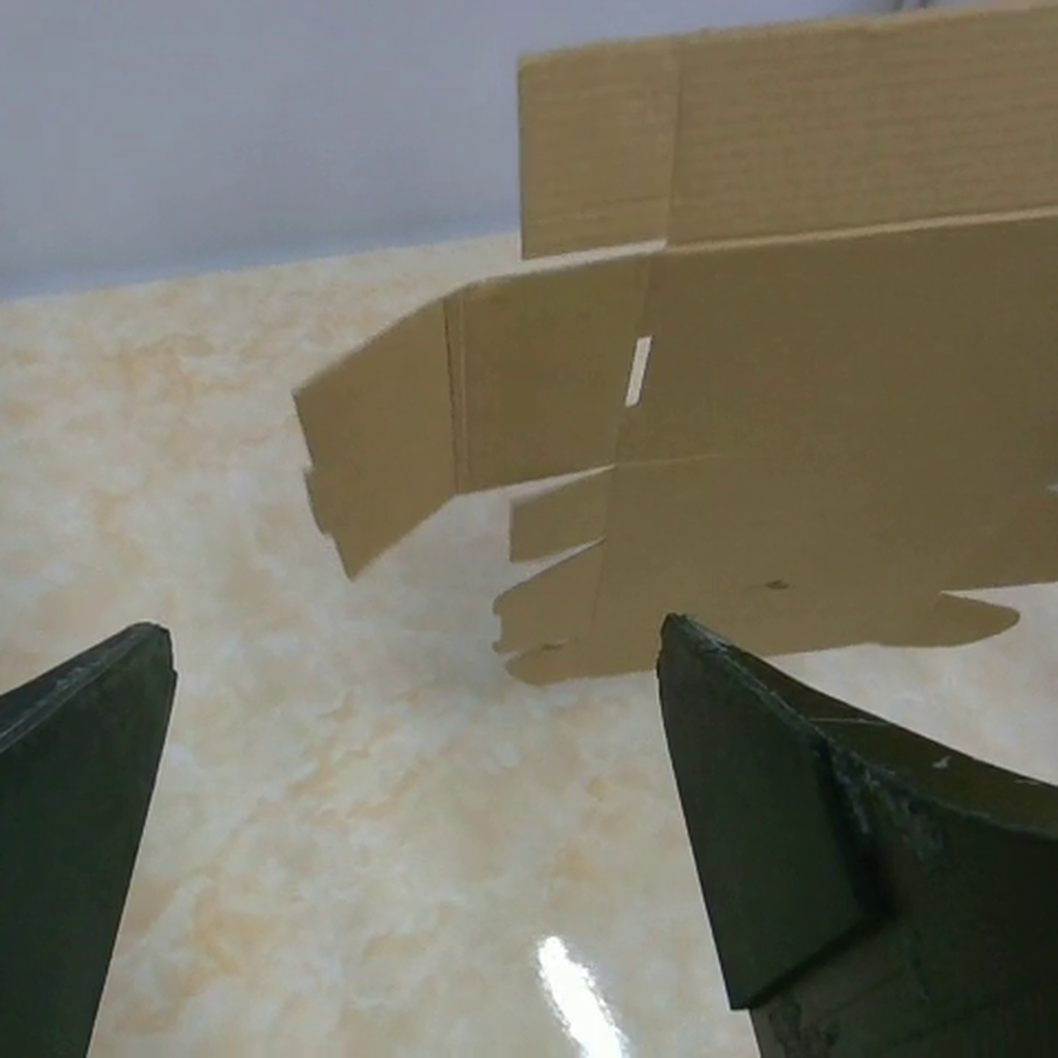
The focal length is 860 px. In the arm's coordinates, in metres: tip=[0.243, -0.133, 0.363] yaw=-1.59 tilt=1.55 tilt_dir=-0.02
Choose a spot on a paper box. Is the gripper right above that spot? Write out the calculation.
Paper box: at (794, 400)
Going straight down, the gripper lands at: (309, 1006)
Offset right in the image ~ 0.127 m
Offset up in the image ~ 0.124 m
Image right, in the arm's axes = (cos(yaw), sin(yaw)) = (cos(-1.59), sin(-1.59)) = (-0.019, -1.000)
Image up, in the arm's axes = (-sin(yaw), cos(yaw)) = (1.000, -0.019)
Move = offset right * image right + offset up * image up = 0.127 * (-0.019, -1.000) + 0.124 * (1.000, -0.019) = (0.122, -0.129) m
Target = tip + move = (0.243, -0.133) + (0.122, -0.129) = (0.365, -0.262) m
Length of the move = sqrt(0.122**2 + (-0.129)**2) = 0.178 m
Lined up (within 0.02 m)? 0.178 >= 0.02, so no
